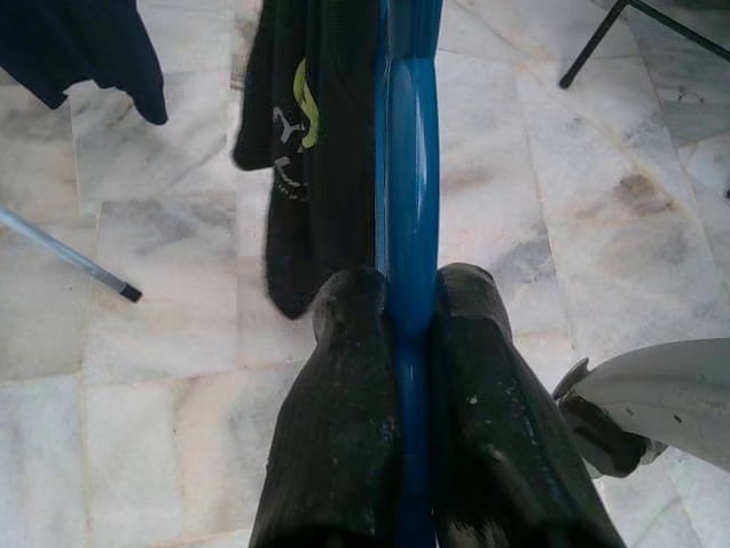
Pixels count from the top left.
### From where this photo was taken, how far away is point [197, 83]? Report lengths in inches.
Close to 38.5 inches.

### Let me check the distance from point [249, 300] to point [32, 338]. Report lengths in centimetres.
36.7 centimetres

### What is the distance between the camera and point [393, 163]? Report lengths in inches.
About 3.1 inches.

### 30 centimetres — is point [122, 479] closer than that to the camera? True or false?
False

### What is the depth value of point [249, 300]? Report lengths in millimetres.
Roughly 817 millimetres.

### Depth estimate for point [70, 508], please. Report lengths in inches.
It's roughly 27.5 inches from the lens.

